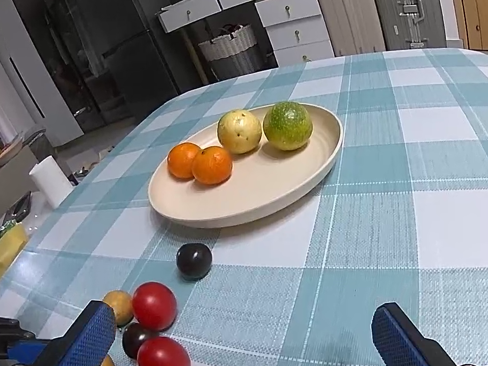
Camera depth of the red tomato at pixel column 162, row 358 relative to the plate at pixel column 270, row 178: closer.
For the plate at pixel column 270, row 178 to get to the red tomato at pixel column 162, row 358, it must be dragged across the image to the left.
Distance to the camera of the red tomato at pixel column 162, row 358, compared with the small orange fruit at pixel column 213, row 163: closer.
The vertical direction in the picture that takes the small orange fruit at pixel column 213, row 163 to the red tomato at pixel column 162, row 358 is down.
